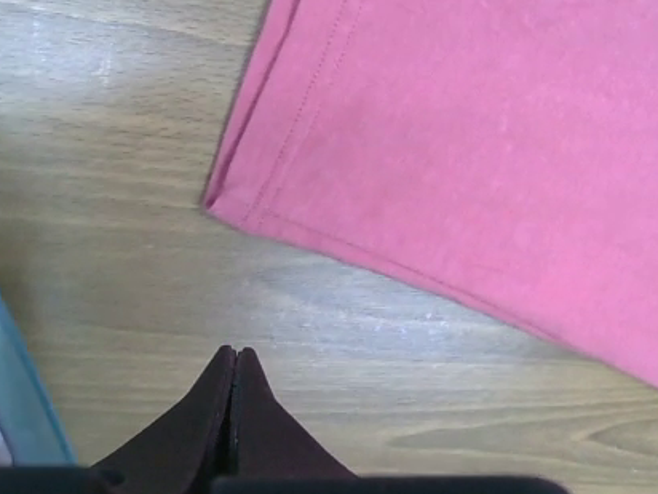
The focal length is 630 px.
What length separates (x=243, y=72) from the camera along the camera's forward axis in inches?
8.43

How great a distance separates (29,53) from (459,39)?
0.148m

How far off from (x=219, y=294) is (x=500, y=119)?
0.125 metres

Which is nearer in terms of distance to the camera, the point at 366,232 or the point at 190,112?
the point at 190,112

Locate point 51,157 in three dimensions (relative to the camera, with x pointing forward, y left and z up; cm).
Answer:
(20.0, 9.2, 3.0)

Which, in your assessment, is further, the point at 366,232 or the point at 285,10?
the point at 366,232

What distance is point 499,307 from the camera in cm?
26.4

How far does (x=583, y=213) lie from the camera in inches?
10.50

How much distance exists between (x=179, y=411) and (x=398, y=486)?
0.072 metres

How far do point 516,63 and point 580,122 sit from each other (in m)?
0.037

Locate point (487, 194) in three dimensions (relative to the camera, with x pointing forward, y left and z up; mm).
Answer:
(252, -61, 20)

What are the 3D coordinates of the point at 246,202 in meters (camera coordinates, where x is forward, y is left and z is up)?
(0.223, 0.030, 0.016)

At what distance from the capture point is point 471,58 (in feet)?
0.779

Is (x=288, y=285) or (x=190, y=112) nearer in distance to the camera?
(x=190, y=112)

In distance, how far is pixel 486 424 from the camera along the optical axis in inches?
10.89

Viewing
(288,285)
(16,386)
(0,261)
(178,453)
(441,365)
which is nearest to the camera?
(178,453)

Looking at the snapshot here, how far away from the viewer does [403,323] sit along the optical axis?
253 millimetres

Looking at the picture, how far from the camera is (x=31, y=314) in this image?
0.208 meters

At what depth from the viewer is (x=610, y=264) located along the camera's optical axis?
27.6 cm

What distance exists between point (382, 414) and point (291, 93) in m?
0.134

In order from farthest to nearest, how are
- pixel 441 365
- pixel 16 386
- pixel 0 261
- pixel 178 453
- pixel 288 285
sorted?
pixel 441 365 > pixel 288 285 > pixel 0 261 > pixel 16 386 > pixel 178 453

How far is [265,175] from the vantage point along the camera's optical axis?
223 mm

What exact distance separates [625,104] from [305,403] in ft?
0.566
